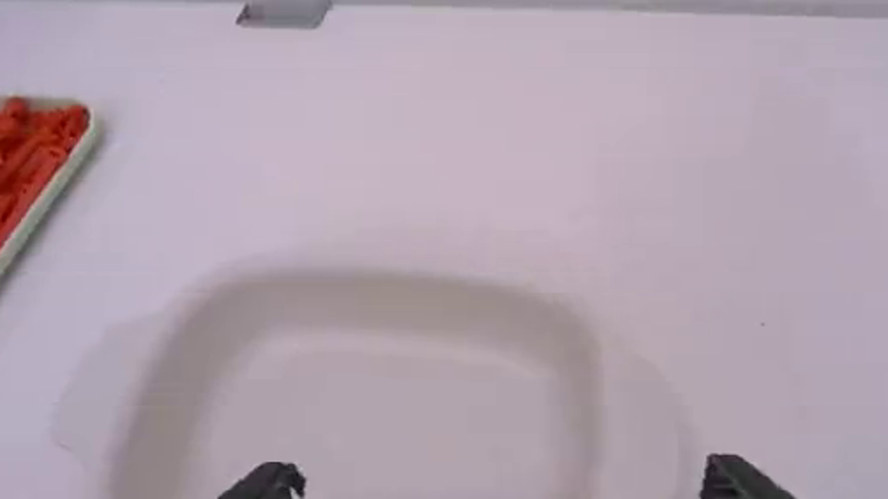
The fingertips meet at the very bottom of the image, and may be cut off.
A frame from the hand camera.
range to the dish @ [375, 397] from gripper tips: 0.22 m.
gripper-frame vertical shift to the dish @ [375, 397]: Down 0.12 m.
